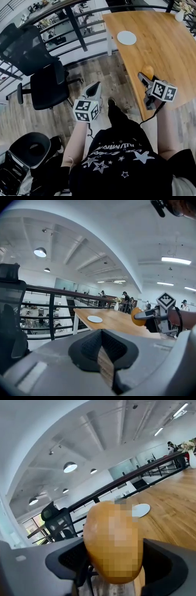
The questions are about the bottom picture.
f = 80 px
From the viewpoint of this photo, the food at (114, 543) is 6 cm away.
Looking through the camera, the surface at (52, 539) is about 143 cm away.
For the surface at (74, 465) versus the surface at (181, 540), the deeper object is the surface at (74, 465).
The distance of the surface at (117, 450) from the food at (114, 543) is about 645 cm.
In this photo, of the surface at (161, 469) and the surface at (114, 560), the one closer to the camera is the surface at (114, 560).
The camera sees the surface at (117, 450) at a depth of 521 cm.
